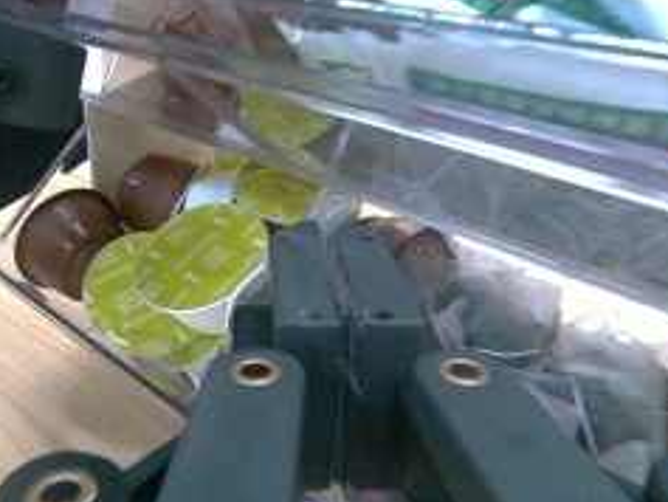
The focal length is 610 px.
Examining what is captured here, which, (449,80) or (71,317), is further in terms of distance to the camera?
(71,317)

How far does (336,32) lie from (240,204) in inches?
4.84

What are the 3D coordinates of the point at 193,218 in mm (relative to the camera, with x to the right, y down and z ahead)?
(-56, -13, 240)

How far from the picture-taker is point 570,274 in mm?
159

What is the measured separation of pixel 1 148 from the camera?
1.111 metres

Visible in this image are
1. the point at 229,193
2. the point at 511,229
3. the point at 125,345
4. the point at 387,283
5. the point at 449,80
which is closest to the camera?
the point at 387,283

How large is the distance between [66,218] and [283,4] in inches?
6.85

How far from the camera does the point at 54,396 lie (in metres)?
0.294

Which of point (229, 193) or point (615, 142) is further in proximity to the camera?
point (229, 193)

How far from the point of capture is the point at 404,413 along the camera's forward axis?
8.0cm

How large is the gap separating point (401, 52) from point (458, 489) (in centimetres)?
8.4

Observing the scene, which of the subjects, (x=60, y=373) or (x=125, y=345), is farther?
(x=60, y=373)

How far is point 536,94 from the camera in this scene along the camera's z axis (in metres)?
0.111

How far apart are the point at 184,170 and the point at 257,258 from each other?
0.274 feet

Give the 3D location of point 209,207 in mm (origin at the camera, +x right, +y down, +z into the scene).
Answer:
(-50, -18, 242)

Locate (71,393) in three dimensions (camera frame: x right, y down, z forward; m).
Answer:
(-0.131, 0.071, 0.294)

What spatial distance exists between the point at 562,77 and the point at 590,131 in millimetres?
12

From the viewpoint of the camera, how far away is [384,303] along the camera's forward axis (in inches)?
3.32

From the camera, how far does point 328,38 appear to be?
12.8 centimetres

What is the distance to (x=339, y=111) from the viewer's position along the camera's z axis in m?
0.136

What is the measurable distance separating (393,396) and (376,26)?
72 millimetres

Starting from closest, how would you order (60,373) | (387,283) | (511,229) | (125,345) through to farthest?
(387,283) → (511,229) → (125,345) → (60,373)

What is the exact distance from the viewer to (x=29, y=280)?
252mm
